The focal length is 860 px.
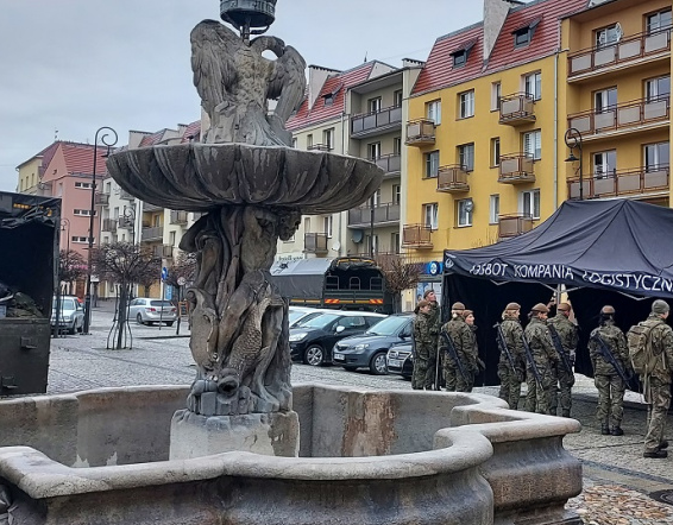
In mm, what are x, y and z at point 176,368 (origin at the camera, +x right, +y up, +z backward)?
(-3594, -2393, -19741)

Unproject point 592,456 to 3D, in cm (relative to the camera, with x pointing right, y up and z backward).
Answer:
(294, -223, -973)

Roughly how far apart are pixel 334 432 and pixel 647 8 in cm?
2875

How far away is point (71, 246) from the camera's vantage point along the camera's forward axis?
80591 mm

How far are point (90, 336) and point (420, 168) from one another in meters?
17.6

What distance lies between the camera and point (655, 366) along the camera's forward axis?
32.9 feet

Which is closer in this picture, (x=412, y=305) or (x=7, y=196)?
(x=7, y=196)

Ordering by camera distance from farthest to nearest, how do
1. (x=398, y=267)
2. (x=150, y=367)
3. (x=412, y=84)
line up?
1. (x=412, y=84)
2. (x=398, y=267)
3. (x=150, y=367)

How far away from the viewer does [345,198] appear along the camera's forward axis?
20.9 feet

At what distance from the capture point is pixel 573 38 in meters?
33.8

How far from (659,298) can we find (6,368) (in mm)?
9982

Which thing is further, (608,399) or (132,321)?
(132,321)

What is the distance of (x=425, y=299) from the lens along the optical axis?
14027mm

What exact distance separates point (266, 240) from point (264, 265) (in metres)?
0.19

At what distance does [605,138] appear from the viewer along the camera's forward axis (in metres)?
32.6

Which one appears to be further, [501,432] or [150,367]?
[150,367]

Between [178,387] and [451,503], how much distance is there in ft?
11.8

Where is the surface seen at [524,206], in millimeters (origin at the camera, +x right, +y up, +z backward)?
(8108, 2430, -36256)

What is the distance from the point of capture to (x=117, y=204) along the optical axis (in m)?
78.1

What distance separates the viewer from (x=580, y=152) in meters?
33.4

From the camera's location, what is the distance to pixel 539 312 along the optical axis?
40.0ft

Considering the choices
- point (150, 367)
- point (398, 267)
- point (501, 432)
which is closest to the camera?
point (501, 432)

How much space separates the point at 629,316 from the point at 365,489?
11.4m
